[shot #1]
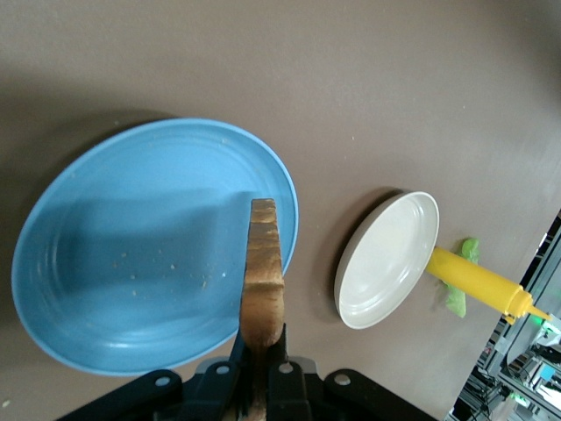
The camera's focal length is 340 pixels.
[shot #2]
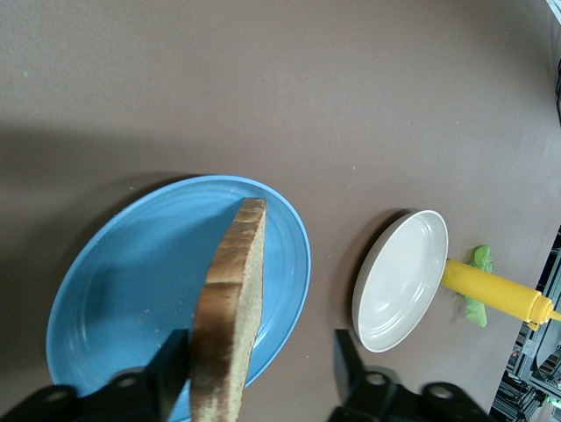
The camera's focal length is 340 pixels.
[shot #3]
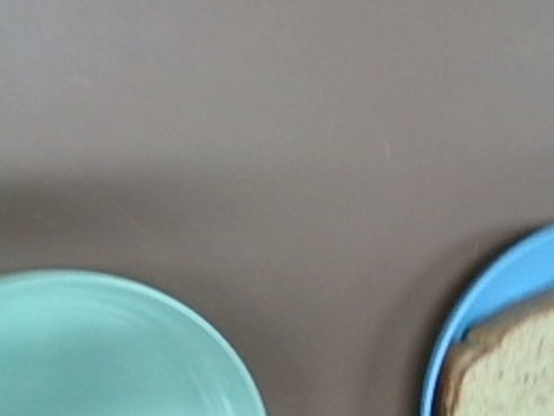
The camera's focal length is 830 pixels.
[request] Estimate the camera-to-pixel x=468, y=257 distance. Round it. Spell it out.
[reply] Eighteen inches.
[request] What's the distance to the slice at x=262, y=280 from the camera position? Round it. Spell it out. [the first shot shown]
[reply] Five inches.
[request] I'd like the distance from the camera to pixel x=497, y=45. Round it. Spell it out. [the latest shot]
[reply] Seventeen inches.
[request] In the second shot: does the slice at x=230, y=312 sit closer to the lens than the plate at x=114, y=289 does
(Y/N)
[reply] Y.
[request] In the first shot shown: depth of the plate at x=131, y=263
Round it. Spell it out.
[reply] Ten inches.
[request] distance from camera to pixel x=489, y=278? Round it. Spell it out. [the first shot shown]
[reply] Twenty inches.
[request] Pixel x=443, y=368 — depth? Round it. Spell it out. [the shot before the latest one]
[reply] Thirty inches.
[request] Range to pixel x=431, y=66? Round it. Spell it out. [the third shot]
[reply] Seventeen inches.
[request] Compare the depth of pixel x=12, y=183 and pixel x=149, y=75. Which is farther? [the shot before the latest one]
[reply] Pixel x=149, y=75.
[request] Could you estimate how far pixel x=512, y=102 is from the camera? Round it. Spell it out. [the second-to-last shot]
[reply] Twenty-three inches.
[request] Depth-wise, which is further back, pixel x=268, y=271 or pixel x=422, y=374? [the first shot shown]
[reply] Pixel x=422, y=374.
